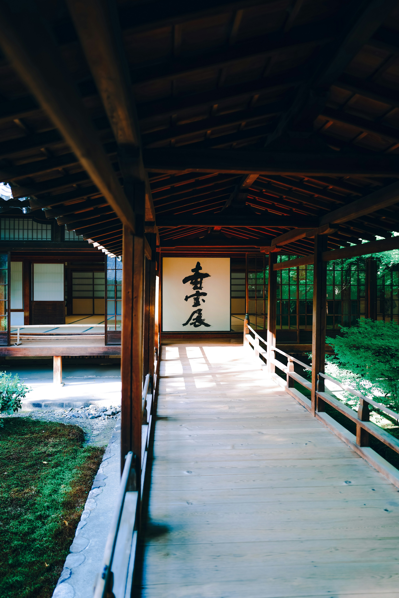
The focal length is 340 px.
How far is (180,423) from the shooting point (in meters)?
4.75

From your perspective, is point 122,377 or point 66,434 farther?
point 66,434

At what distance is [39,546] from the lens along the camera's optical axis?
12.8ft

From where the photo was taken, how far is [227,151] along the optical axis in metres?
2.85

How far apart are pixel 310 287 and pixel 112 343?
6988 mm

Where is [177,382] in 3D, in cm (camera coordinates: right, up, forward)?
(-43, -164, 674)

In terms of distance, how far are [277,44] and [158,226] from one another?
3.55 meters

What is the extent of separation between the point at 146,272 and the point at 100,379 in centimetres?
574

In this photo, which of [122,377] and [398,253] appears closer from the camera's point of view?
[122,377]

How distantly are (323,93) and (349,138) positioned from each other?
88 centimetres

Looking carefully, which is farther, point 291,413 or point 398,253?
point 398,253

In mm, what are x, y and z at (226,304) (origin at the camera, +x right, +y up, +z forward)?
(954, -201, 11961)

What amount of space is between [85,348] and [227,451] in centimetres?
691

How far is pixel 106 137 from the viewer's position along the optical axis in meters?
2.29

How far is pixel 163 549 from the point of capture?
2.49 metres

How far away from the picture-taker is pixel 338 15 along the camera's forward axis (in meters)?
1.90

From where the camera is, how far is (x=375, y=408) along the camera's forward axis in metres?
7.27

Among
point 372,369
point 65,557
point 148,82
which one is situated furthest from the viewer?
point 372,369

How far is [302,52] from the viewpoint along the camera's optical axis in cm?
217

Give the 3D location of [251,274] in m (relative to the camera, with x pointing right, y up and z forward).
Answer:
(2.13, 1.00, 14.05)

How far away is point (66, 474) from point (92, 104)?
5.45 m

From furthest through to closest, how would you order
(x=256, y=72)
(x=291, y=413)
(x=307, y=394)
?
(x=307, y=394) > (x=291, y=413) > (x=256, y=72)

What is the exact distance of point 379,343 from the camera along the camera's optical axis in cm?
645
